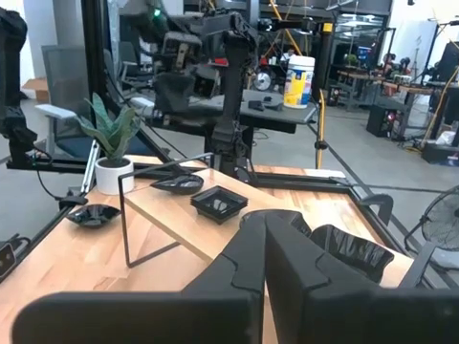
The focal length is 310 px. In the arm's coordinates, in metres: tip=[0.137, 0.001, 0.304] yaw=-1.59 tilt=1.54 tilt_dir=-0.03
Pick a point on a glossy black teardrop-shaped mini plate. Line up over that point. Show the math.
Glossy black teardrop-shaped mini plate: pixel (184, 184)
Where the gripper would land: below the image
Offset right in the image ~ -0.080 m
Offset up in the image ~ 0.368 m
Image right, in the arm's axes = (cos(yaw), sin(yaw)) = (cos(-1.59), sin(-1.59)) = (-0.019, -1.000)
Image up, in the arm's axes = (-sin(yaw), cos(yaw)) = (1.000, -0.019)
Move = offset right * image right + offset up * image up = -0.080 * (-0.019, -1.000) + 0.368 * (1.000, -0.019) = (0.370, 0.073) m
Goal = tip + move = (0.137, 0.001) + (0.370, 0.073) = (0.507, 0.074) m
Distance to move = sqrt(0.370**2 + 0.073**2) = 0.377 m
Already lined up (within 0.02 m)? 0.377 >= 0.02, so no
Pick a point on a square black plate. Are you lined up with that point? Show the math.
Square black plate: pixel (217, 204)
Where the gripper would land: below the image
Offset right in the image ~ -0.023 m
Offset up in the image ~ 0.314 m
Image right, in the arm's axes = (cos(yaw), sin(yaw)) = (cos(-1.59), sin(-1.59)) = (-0.019, -1.000)
Image up, in the arm's axes = (-sin(yaw), cos(yaw)) = (1.000, -0.019)
Move = offset right * image right + offset up * image up = -0.023 * (-0.019, -1.000) + 0.314 * (1.000, -0.019) = (0.314, 0.017) m
Goal = tip + move = (0.137, 0.001) + (0.314, 0.017) = (0.451, 0.018) m
Distance to move = sqrt(0.314**2 + 0.017**2) = 0.314 m
Lined up (within 0.02 m)? 0.314 >= 0.02, so no
